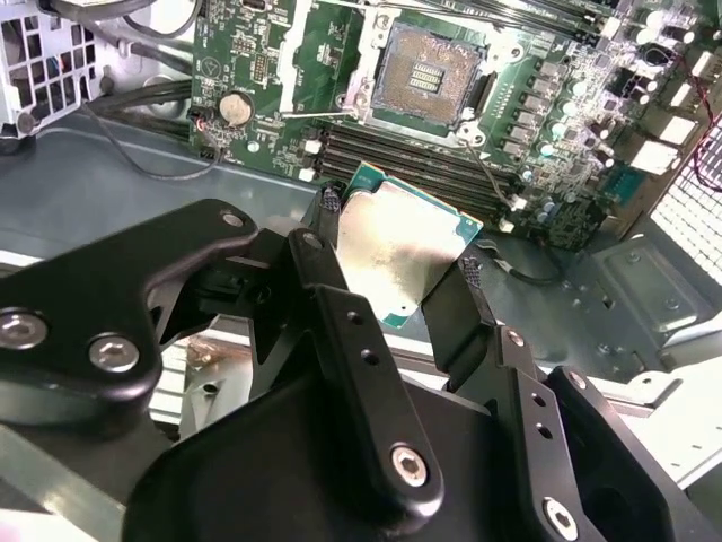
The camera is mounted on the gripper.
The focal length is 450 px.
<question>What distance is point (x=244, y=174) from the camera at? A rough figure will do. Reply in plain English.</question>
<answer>Around 12 inches.</answer>
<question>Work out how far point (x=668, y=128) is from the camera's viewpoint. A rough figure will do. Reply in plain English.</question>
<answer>It's roughly 10 inches from the lens.</answer>
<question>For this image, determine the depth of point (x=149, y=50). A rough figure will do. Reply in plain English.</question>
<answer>That's 11 inches.</answer>
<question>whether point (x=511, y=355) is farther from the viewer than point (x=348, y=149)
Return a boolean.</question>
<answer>false</answer>
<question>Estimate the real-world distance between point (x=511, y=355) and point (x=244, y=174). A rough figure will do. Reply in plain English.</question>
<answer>It comes to 10 inches.</answer>
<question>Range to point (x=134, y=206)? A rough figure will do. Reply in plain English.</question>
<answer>The camera is 10 inches from point (x=134, y=206).</answer>
